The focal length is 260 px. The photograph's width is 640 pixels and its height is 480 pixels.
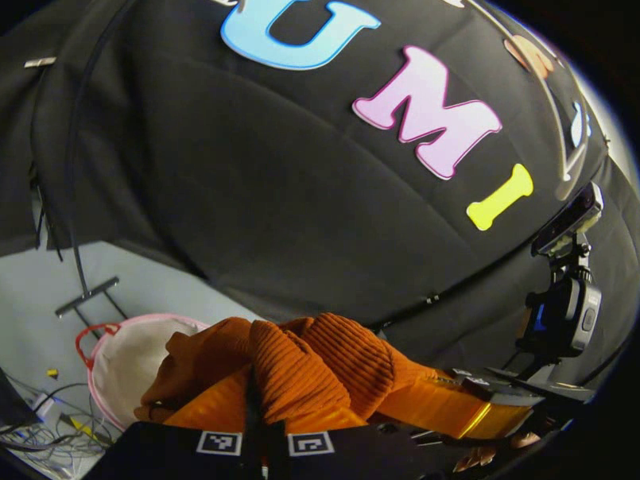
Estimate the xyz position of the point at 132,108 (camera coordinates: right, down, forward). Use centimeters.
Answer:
(-47.1, -42.1, 45.4)

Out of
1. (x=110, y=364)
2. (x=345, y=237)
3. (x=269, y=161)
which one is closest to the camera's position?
(x=110, y=364)

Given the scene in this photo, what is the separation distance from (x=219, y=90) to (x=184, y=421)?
64.9 cm

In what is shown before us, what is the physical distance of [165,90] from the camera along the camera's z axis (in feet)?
1.442

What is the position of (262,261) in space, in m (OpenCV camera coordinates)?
(-0.205, 0.090, 0.895)

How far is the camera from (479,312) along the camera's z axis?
2.783 ft

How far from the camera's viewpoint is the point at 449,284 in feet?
3.079

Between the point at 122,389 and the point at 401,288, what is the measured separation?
0.989 meters

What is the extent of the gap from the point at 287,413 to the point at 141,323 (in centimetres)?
53.4

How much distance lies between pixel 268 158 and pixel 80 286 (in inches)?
36.99

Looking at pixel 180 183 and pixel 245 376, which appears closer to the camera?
pixel 245 376

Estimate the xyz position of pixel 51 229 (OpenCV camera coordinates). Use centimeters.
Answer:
(-103.9, -7.0, 57.3)

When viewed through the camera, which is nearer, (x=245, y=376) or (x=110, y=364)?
(x=245, y=376)

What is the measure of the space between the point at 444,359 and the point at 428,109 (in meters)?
1.051

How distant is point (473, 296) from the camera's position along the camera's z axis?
888 millimetres

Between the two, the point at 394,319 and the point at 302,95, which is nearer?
the point at 302,95

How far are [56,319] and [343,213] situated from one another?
113.2cm

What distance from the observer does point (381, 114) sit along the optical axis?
52.4 centimetres

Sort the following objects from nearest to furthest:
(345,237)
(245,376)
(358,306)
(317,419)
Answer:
(317,419), (245,376), (345,237), (358,306)

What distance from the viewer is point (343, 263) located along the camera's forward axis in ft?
2.862

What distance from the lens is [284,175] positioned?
0.644 meters

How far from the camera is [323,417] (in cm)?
7.4

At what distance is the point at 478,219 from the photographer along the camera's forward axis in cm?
69.5
